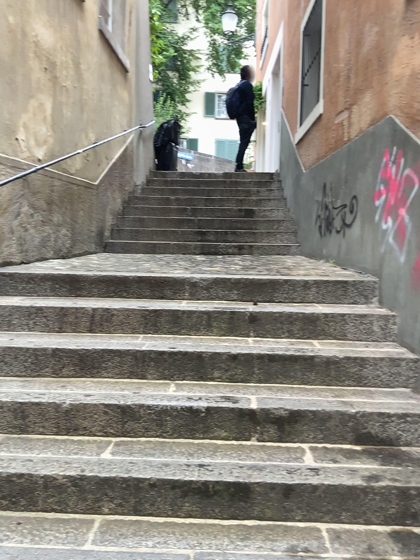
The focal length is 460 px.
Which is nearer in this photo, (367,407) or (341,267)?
(367,407)

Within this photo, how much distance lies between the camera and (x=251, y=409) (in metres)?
2.03

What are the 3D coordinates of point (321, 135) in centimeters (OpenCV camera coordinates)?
(99, -122, 409)

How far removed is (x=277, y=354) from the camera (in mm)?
2354

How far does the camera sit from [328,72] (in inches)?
146

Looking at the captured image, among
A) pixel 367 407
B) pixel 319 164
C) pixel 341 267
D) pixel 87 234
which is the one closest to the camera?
pixel 367 407

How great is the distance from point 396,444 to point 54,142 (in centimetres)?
347

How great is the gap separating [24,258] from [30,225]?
10.4 inches

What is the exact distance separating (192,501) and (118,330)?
1085 mm

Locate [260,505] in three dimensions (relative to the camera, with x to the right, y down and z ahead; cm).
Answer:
(19, 86, 172)

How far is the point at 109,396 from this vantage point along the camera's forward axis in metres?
2.11

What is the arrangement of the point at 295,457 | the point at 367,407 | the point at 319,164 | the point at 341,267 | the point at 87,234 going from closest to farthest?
the point at 295,457, the point at 367,407, the point at 341,267, the point at 319,164, the point at 87,234

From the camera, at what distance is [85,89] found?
4.74 meters

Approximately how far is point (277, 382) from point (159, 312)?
2.59ft

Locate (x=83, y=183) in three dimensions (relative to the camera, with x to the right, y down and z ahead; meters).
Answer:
(-1.25, -0.90, 4.62)

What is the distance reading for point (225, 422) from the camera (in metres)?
2.02

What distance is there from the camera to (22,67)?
3367 millimetres

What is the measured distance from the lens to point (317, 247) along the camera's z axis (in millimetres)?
4270

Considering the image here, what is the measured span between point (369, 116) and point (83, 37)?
119 inches

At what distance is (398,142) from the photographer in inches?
111

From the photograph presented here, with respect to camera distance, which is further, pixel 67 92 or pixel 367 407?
pixel 67 92

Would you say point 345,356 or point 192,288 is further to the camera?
point 192,288

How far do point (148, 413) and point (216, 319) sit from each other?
74 centimetres
